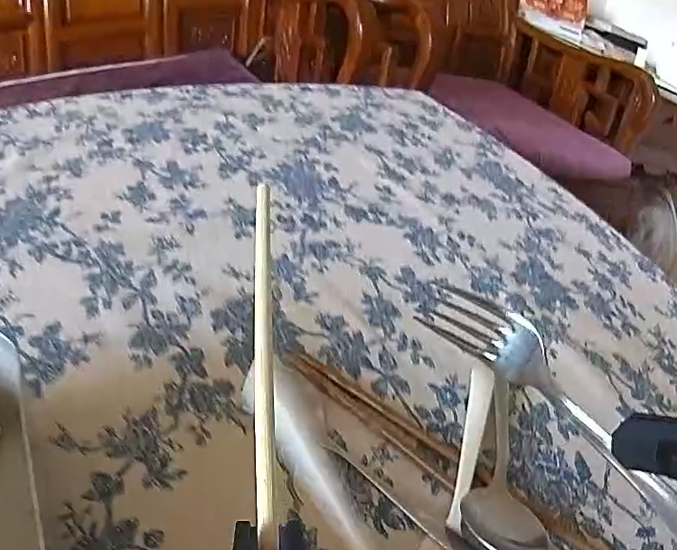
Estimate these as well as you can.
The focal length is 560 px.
Depth estimate for pixel (272,110), please. (Unit: inches)
Approx. 24.5 inches

So how far away from us is pixel (634,531) in this picture? (Unit: inches)
Approx. 9.5 inches

I want to know how far pixel (136,268) is from pixel (203,166). (Unit: inches)
Approx. 6.5 inches

Depth estimate for pixel (136,268), please. (Unit: inches)
Approx. 13.2 inches

Is pixel (203,166) more in the foreground than pixel (647,128)?
Yep

Distance of pixel (159,506) from the lens? (Unit: inches)
Approx. 8.1 inches

